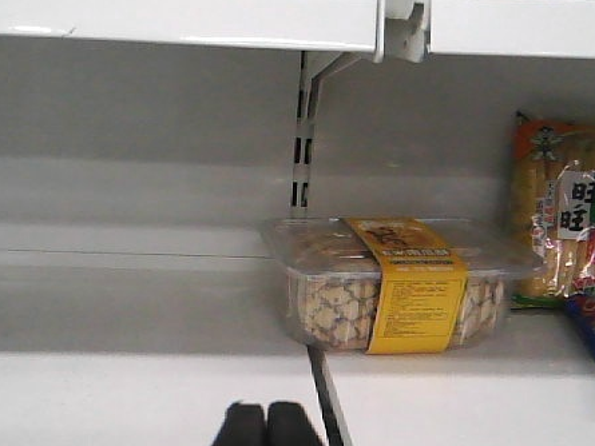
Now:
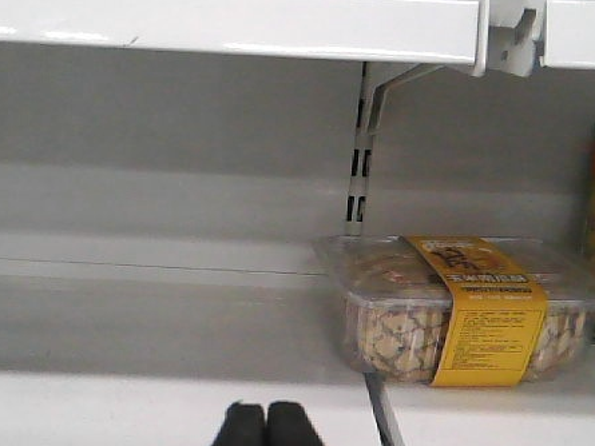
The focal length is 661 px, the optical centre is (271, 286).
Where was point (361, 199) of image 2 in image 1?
[305, 185]
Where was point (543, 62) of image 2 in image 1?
[430, 49]
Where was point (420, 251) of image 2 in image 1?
[356, 231]
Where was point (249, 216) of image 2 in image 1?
[199, 203]
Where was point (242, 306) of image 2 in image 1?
[194, 288]
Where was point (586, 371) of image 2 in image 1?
[509, 338]
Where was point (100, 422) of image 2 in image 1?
[57, 394]
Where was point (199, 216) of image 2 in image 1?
[151, 204]
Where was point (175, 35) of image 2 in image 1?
[111, 27]
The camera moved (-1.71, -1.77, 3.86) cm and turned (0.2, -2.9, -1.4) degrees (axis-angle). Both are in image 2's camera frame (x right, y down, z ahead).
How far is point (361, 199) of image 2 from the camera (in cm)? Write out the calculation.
In image 1: (305, 185)
Lens distortion: small
Corrected for the turn = (305, 185) rotated by (-0.2, 2.9, 1.4) degrees = (341, 188)
Disparity in x = 341 - 361 = -20 px
Pixels from centre = 341 - 271 = 70 px
Depth = (focal length * move right - pixels from centre * move ahead) / disparity = (661 * (-1.71) - 70 * 3.86) / (-20) = (-1130.31 - 270.2) / (-20) = -1400.51 / (-20) = 70.0 cm
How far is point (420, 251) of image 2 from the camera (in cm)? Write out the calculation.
In image 1: (356, 231)
Lens distortion: small
Corrected for the turn = (356, 231) rotated by (-0.2, 2.9, 1.4) degrees = (392, 235)
Disparity in x = 392 - 420 = -28 px
Pixels from centre = 392 - 271 = 121 px
Depth = (focal length * move right - pixels from centre * move ahead) / disparity = (661 * (-1.71) - 121 * 3.86) / (-28) = (-1130.31 - 467.06) / (-28) = -1597.37 / (-28) = 57.0 cm
